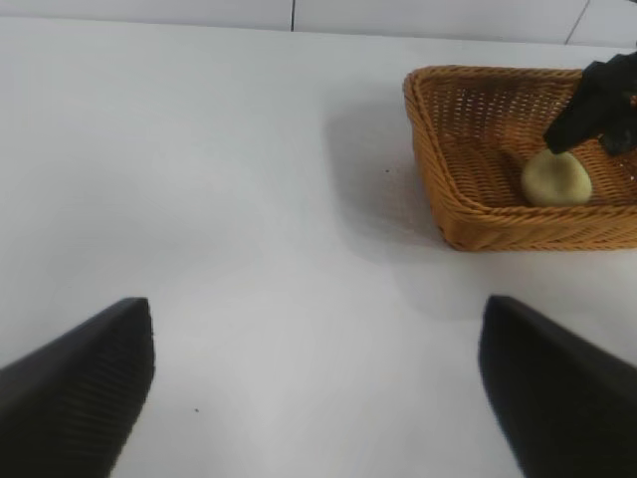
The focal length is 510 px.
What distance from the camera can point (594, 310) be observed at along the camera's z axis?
1.456ft

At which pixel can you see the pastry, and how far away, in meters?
[556, 179], 0.476 meters

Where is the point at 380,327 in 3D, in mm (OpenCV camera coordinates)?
(45, 81, 412)

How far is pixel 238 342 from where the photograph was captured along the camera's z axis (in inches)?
15.38

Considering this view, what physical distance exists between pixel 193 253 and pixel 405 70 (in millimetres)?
366

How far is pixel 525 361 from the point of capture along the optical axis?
0.337 ft

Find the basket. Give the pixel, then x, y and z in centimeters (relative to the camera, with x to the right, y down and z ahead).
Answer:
(438,183), at (9.2, -3.4, 41.7)

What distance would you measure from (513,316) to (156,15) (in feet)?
2.164

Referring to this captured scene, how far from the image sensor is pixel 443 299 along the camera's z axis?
436mm

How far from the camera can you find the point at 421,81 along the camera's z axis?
0.487 meters

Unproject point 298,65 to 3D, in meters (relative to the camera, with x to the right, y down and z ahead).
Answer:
(-0.032, -0.195, 0.626)

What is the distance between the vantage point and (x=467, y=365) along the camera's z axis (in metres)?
0.399

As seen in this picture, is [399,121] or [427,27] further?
[427,27]

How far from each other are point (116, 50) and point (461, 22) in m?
0.436

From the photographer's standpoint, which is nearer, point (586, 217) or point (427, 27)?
point (586, 217)

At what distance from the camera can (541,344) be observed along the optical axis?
0.315 ft

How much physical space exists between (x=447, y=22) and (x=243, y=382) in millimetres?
540

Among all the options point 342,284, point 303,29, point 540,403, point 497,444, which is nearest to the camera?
point 540,403

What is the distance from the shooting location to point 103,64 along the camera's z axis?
0.589m
